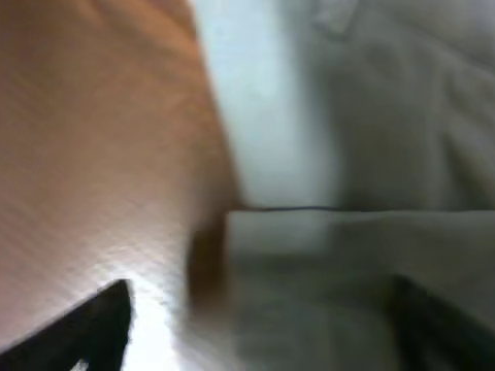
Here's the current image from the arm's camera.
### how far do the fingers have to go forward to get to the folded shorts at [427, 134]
Roughly 6.6 cm.

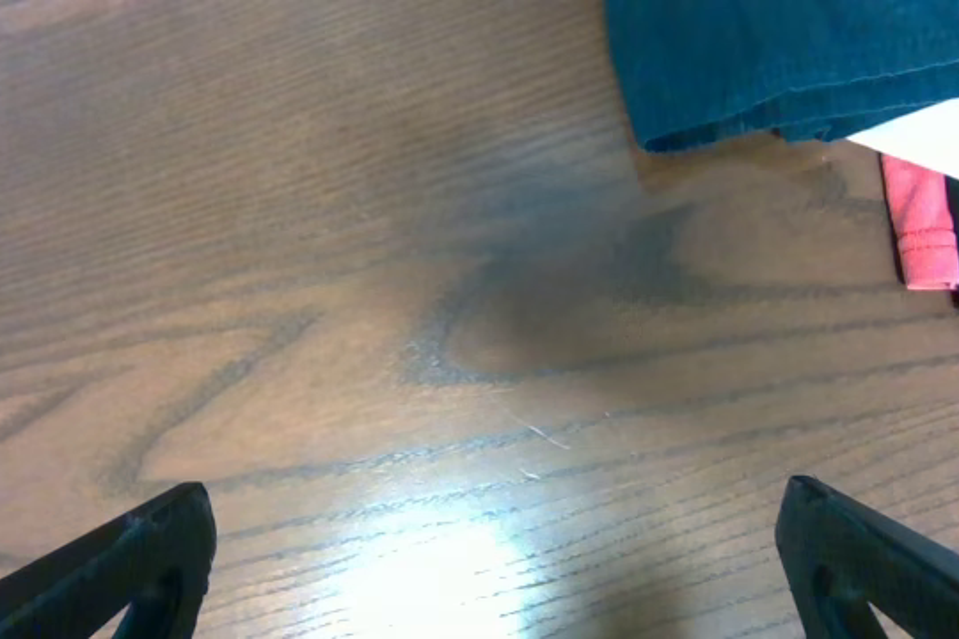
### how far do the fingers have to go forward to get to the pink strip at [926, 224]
Roughly 13.0 cm.

